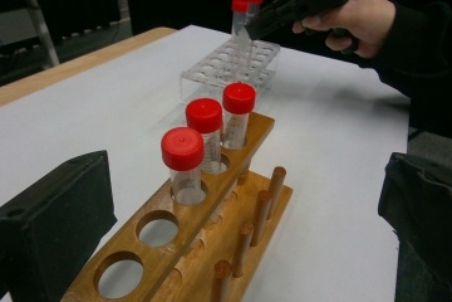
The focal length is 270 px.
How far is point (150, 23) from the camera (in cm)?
149.3
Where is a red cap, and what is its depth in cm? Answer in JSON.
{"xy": [181, 142], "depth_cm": 13.1}
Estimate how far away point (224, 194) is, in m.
0.175
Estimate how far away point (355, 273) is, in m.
0.222
